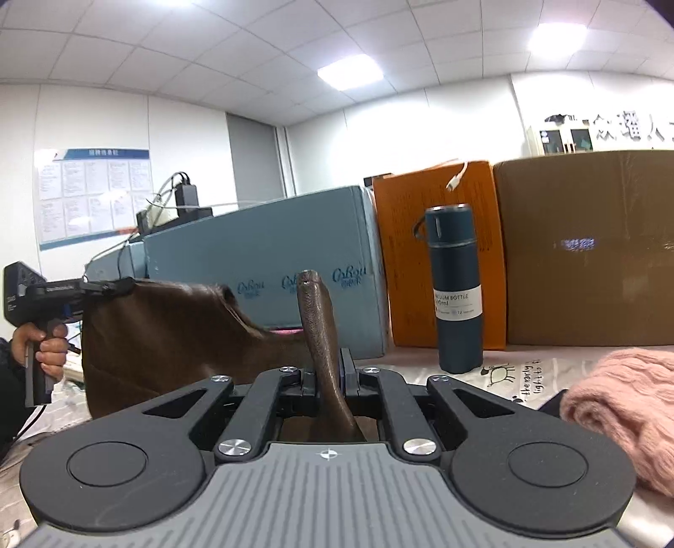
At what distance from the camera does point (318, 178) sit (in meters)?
4.39

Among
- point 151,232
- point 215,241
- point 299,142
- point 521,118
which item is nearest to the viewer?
point 215,241

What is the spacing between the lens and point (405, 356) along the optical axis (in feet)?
1.60

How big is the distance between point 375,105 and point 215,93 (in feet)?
6.99

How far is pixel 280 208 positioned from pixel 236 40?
2537 mm

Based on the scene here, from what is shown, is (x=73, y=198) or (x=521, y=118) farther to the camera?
(x=521, y=118)

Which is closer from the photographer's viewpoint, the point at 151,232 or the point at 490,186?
the point at 490,186

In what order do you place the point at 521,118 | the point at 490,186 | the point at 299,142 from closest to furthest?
the point at 490,186 → the point at 521,118 → the point at 299,142

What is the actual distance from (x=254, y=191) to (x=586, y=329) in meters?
4.01

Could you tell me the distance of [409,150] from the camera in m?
3.74

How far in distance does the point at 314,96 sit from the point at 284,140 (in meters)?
1.09

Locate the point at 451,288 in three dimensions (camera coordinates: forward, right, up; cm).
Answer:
(38.5, 16.2, -1.1)

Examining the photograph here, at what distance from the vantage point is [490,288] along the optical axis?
427mm

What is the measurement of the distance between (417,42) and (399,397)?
3.44m

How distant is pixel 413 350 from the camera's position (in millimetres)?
504

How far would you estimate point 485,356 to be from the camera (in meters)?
0.42

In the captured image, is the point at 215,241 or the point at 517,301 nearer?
the point at 517,301

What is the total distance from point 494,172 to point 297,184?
4432 millimetres

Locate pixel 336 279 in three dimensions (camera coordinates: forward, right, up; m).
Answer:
(0.500, 0.016, 0.002)

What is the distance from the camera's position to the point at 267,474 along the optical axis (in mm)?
49

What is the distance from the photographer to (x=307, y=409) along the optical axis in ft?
0.30

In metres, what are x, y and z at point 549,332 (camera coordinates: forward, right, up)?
(0.385, 0.339, -0.079)

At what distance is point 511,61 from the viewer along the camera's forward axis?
2.58 meters
